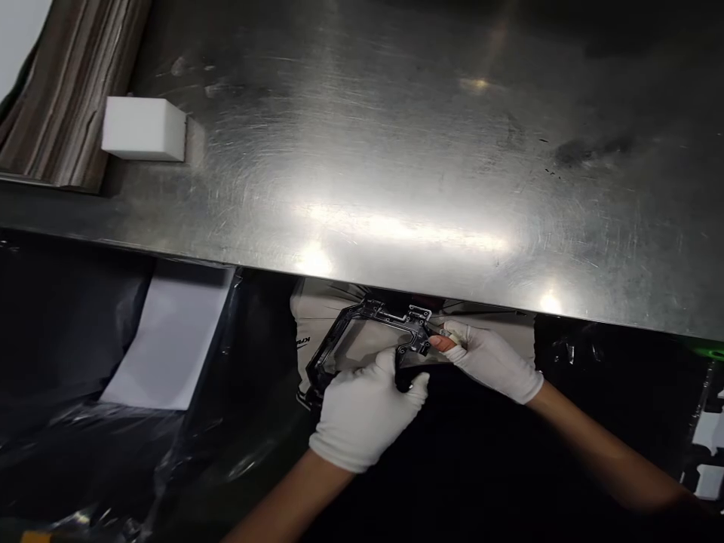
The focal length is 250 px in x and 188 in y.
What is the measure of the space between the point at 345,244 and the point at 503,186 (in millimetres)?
175

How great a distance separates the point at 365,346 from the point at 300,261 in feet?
0.791

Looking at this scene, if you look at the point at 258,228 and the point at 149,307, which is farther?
the point at 149,307

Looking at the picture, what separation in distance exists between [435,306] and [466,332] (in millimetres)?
142

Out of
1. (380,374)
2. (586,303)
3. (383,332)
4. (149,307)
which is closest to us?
(586,303)

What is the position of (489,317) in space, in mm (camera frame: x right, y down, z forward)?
(217, 104, 387)

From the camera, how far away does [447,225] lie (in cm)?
22.9

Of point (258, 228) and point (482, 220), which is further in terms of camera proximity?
point (258, 228)

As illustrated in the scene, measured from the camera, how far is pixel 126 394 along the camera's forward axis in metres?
0.733

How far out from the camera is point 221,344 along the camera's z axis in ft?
1.295

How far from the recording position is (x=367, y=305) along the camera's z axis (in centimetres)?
36.0

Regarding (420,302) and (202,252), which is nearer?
(202,252)

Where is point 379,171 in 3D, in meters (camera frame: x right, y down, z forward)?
(0.018, -0.128, 0.240)

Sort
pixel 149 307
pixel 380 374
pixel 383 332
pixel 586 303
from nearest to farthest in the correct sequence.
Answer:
pixel 586 303 < pixel 380 374 < pixel 383 332 < pixel 149 307

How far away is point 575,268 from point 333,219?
0.252 metres

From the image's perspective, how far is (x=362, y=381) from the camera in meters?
0.278

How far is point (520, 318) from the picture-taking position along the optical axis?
39.5 cm

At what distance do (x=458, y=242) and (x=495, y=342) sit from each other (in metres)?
0.165

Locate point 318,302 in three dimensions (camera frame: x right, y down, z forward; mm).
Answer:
(-73, 72, 462)

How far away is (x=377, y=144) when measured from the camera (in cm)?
24.0

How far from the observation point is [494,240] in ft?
0.730

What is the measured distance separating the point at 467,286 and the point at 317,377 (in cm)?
25.7

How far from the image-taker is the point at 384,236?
23.8 centimetres
